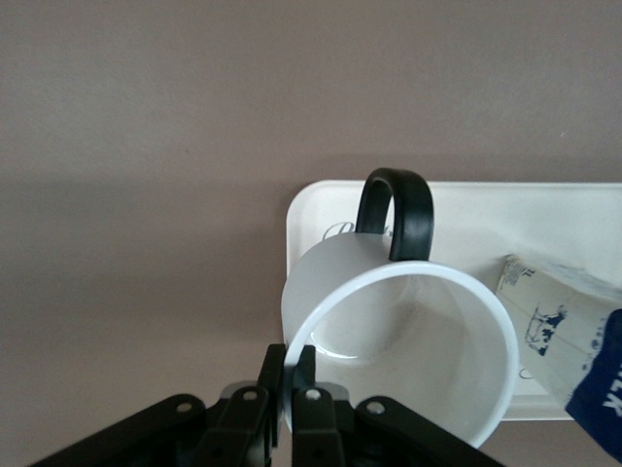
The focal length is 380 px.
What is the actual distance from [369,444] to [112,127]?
293 mm

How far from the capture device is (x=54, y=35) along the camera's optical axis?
0.277 metres

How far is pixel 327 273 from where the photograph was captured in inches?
6.05

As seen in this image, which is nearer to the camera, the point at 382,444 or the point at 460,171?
the point at 382,444

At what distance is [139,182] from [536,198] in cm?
32.6

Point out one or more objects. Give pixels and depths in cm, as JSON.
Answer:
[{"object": "cup", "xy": [408, 355], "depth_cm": 20.8}]

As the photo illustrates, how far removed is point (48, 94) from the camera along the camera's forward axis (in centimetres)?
28.6

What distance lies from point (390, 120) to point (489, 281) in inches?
6.43

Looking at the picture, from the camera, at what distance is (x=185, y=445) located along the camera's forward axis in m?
0.107

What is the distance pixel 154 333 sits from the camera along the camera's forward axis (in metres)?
0.332

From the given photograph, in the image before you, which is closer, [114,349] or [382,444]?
[382,444]

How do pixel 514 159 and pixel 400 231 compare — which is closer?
pixel 400 231

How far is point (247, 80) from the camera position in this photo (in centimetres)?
28.7

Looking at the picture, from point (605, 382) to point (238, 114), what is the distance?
0.296 metres

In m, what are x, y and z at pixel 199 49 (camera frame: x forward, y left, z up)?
(0.282, 0.086, 0.142)

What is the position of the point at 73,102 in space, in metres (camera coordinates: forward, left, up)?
(0.288, 0.186, 0.104)

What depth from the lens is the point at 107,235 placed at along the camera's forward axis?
31.2 centimetres

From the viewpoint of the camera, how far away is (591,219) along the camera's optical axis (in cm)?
31.6
